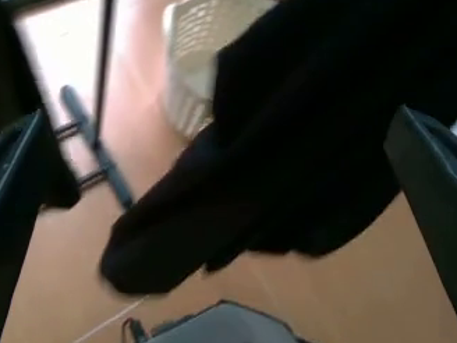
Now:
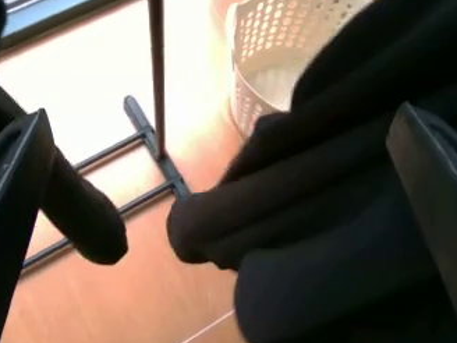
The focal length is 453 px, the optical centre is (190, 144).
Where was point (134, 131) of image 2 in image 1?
[70, 120]
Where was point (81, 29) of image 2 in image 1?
[20, 19]
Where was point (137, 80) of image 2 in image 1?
[77, 70]
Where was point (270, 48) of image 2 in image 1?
[201, 50]
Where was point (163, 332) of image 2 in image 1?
[93, 307]
